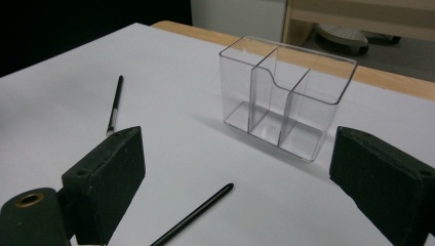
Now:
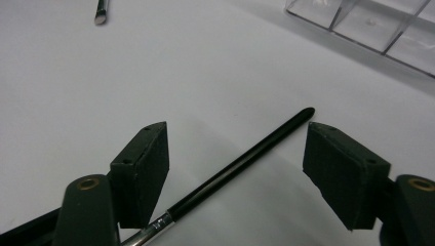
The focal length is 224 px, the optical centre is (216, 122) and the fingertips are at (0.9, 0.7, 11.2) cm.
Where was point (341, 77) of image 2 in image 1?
[251, 163]
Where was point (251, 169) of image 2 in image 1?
[191, 225]
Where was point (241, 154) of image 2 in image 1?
[186, 216]
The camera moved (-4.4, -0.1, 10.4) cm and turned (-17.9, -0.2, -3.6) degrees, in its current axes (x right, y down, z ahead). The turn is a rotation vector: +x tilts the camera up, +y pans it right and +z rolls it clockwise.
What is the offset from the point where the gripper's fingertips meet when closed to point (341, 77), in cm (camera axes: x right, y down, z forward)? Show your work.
In image 1: (251, 163)
Lens distortion: small
Corrected for the turn = (251, 163) rotated by (17.9, 0.2, 3.6) degrees = (251, 95)
Disparity in x = 251 - 341 = -90 px
Pixels from centre = 251 - 216 = 35 px
Depth = (focal length * move right - pixels from centre * move ahead) / disparity = (224 * (-4.4) - 35 * 10.4) / (-90) = (-985.6 - 364) / (-90) = -1349.6 / (-90) = 15.0 cm
Right of the camera = (x - centre x) * depth / focal length = (341 - 216) * 15.0 / 224 = 8.4 cm
Down from the camera = (y - centre y) * depth / focal length = (77 - 122) * 15.0 / 224 = -3.0 cm
Offset = (right, down, depth) - fingertips = (8.4, -3.0, 15.0) - (0.9, 0.7, 11.2) = (7.5, -3.7, 3.8) cm
Is that point where the fingertips would close? no
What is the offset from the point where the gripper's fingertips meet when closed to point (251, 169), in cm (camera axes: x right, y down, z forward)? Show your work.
In image 1: (191, 225)
Lens distortion: small
Corrected for the turn = (191, 225) rotated by (17.9, 0.2, 3.6) degrees = (190, 147)
Disparity in x = 190 - 251 = -61 px
Pixels from centre = 190 - 216 = -26 px
Depth = (focal length * move right - pixels from centre * move ahead) / disparity = (224 * (-4.4) - (-26) * 10.4) / (-61) = (-985.6 - (-270.4)) / (-61) = -715.2 / (-61) = 11.7 cm
Right of the camera = (x - centre x) * depth / focal length = (251 - 216) * 11.7 / 224 = 1.8 cm
Down from the camera = (y - centre y) * depth / focal length = (169 - 122) * 11.7 / 224 = 2.5 cm
Offset = (right, down, depth) - fingertips = (1.8, 2.5, 11.7) - (0.9, 0.7, 11.2) = (0.9, 1.8, 0.5) cm
Is that point where the fingertips would close? no
